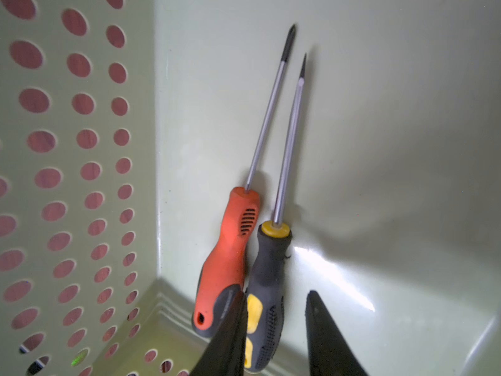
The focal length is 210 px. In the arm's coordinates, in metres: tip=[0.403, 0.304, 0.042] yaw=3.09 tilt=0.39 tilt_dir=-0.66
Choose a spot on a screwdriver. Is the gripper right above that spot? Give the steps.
Screwdriver: pixel (223, 270)
Where the gripper would land: (297, 270)
Gap right in the image: about -0.039 m
Gap up in the image: about 0.002 m
Image right, in the arm's axes = (cos(yaw), sin(yaw)) = (cos(3.09), sin(3.09)) = (-0.999, 0.052)
Image up, in the arm's axes = (-sin(yaw), cos(yaw)) = (-0.052, -0.999)
Move = gap right * image right + gap up * image up = -0.039 * (-0.999, 0.052) + 0.002 * (-0.052, -0.999) = (0.039, -0.004) m
Goal = tip + move = (0.403, 0.304) + (0.039, -0.004) = (0.442, 0.300) m
Length of the move = sqrt(0.039^2 + (-0.004)^2) = 0.039 m
Lined up (within 0.02 m)? 0.039 >= 0.02, so no
